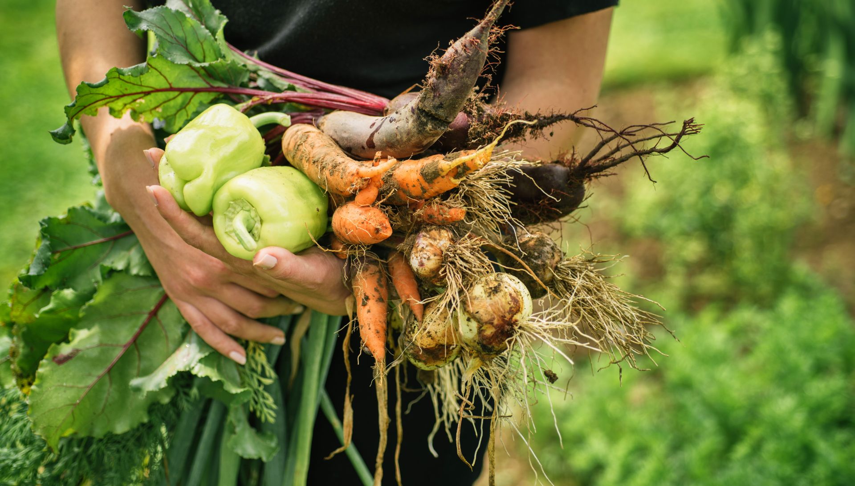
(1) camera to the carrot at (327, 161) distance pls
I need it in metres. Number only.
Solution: 0.596
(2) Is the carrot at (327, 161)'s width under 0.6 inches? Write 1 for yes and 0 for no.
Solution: 0
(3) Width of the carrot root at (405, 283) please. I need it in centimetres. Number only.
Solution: 1.7
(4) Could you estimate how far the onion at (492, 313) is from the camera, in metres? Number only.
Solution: 0.577
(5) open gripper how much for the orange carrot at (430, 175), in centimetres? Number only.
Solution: 2.9
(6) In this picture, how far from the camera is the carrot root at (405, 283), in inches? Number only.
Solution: 24.7
